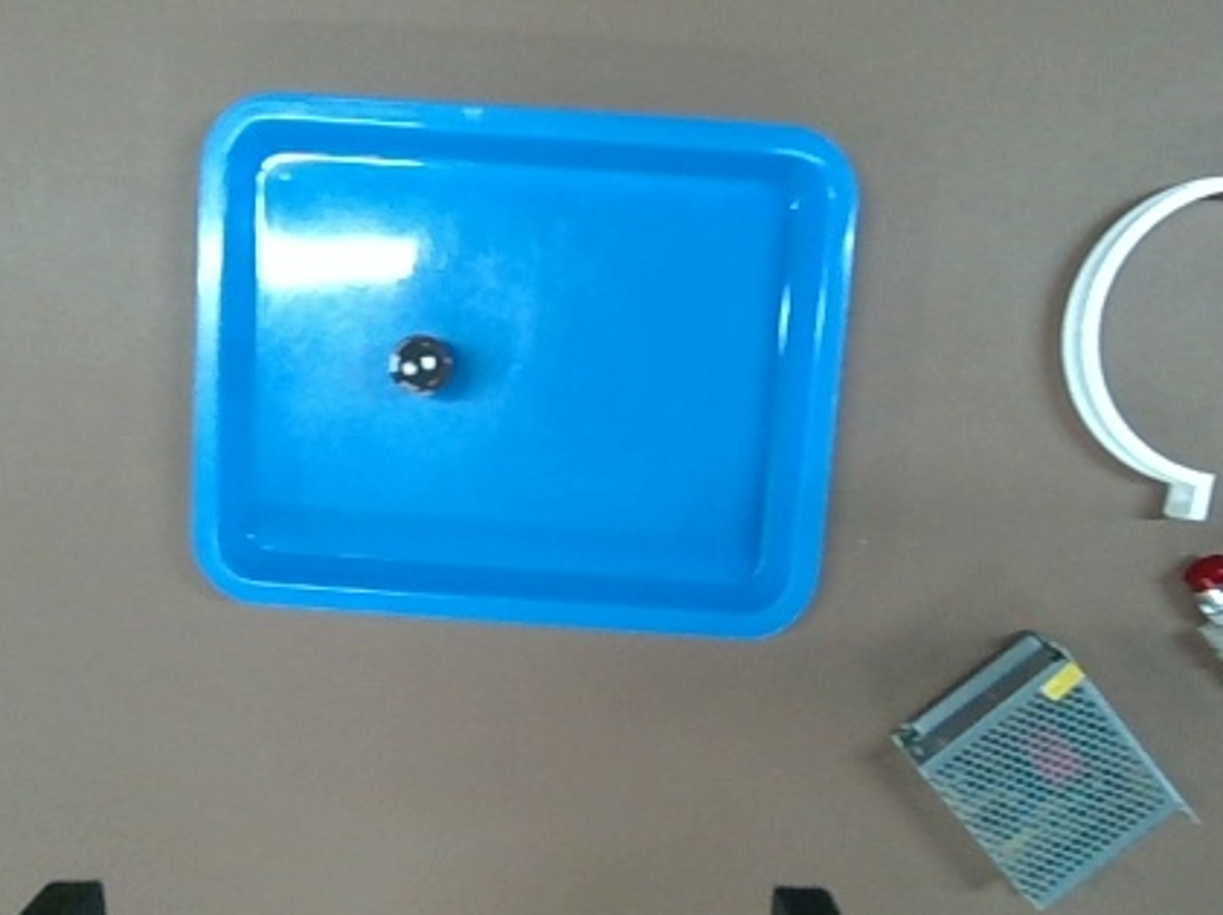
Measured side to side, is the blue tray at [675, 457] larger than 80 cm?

no

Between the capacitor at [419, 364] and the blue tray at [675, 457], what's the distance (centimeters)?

15 cm

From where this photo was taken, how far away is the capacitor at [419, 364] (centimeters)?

56 cm

